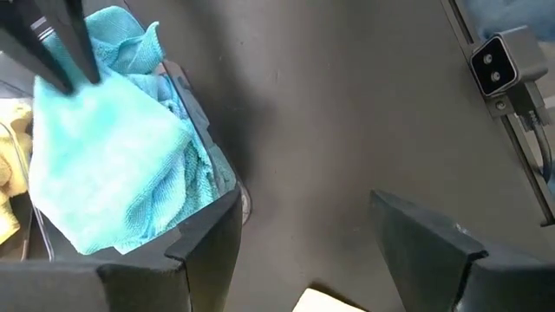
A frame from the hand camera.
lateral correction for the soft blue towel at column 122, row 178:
left
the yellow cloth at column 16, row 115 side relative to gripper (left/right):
left
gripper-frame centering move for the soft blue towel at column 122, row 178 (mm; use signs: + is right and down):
[-125, 28]
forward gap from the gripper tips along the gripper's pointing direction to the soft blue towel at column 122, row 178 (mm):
89
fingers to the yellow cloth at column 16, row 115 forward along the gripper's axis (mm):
240
